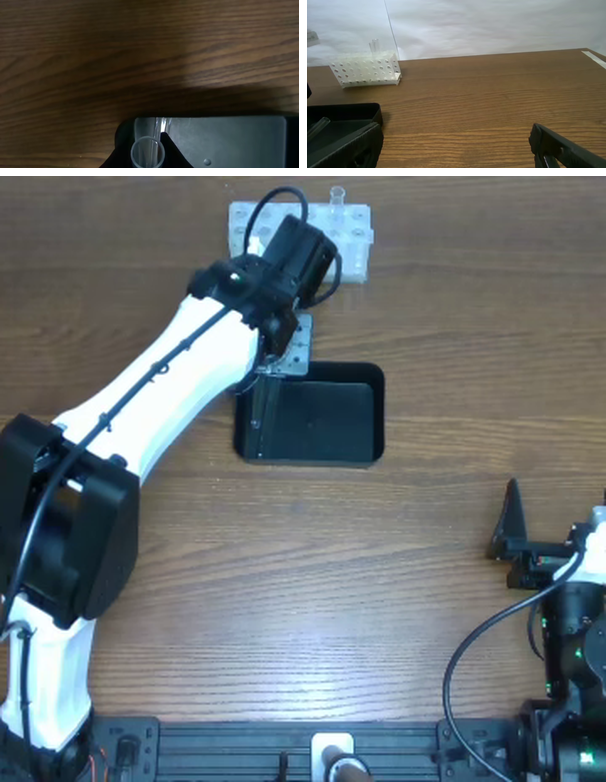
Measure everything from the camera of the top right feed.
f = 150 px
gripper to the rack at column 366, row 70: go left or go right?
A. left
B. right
A.
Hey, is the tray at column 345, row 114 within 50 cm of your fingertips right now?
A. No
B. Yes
B.
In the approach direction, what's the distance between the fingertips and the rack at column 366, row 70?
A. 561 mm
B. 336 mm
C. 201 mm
B.
